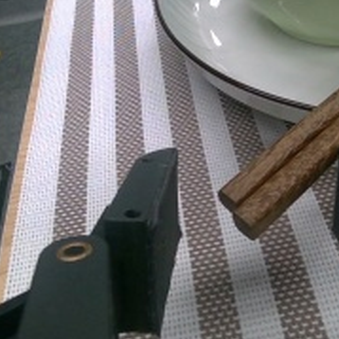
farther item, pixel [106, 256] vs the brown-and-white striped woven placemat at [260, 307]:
the brown-and-white striped woven placemat at [260, 307]
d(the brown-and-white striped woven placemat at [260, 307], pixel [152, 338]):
3.2 centimetres
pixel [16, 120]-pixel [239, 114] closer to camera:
pixel [239, 114]
